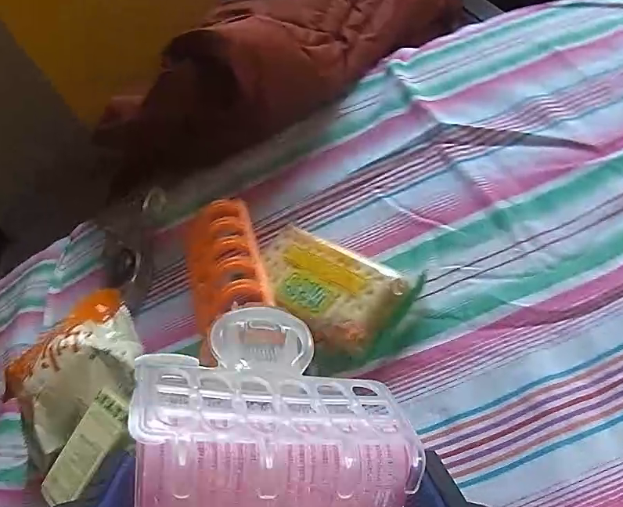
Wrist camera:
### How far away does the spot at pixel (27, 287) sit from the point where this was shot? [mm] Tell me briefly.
Looks like 445 millimeters.

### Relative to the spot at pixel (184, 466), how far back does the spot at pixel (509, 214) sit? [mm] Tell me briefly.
168 millimeters.

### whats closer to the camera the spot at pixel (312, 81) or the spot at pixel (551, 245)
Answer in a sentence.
Pretty sure it's the spot at pixel (551, 245).

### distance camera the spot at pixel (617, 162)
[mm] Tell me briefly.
249 millimeters.

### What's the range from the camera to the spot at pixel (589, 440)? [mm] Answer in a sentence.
It's 173 millimeters away.

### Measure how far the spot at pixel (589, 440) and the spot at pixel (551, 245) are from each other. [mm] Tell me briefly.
Best guess: 106 millimeters.

